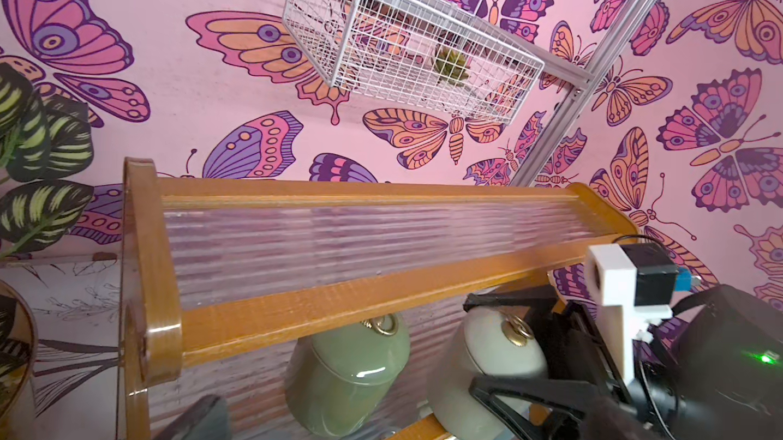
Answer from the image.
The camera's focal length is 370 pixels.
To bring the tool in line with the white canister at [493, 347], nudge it right.
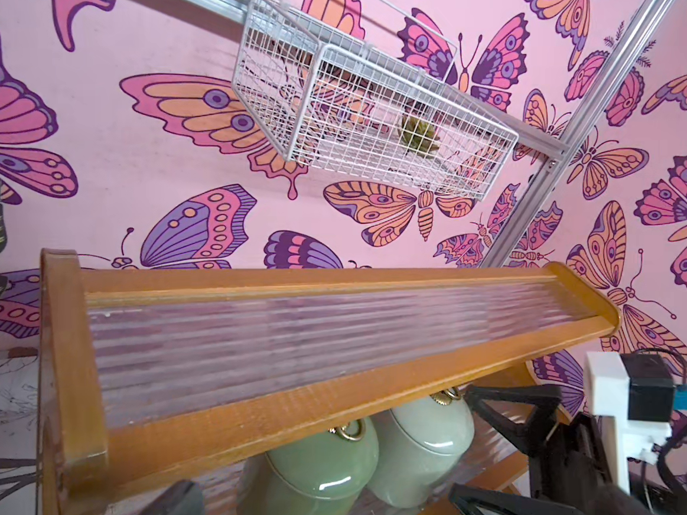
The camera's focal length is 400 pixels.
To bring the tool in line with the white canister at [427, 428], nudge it right.
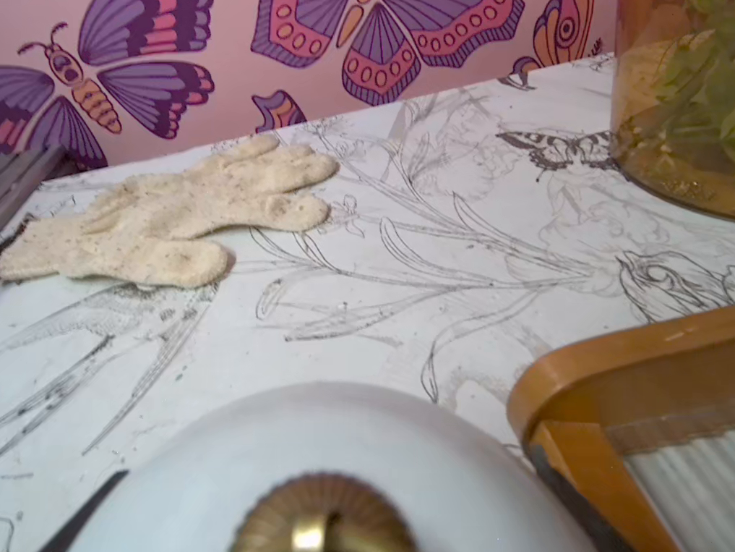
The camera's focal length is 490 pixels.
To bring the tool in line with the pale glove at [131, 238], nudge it left.
